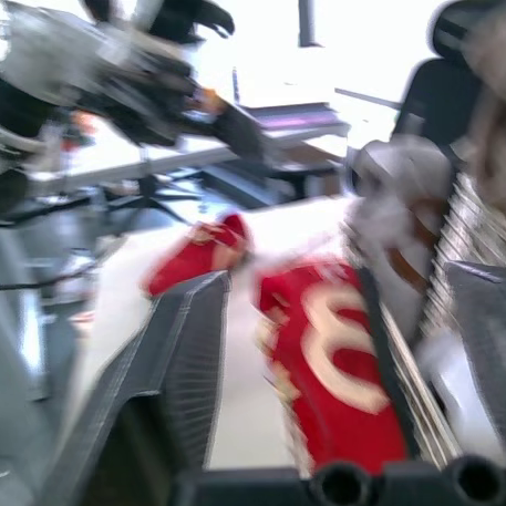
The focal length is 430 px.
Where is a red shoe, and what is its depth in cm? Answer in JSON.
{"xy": [316, 342], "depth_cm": 22.2}
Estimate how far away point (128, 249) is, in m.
0.638
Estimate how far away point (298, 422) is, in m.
0.222
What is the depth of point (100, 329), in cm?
47.8
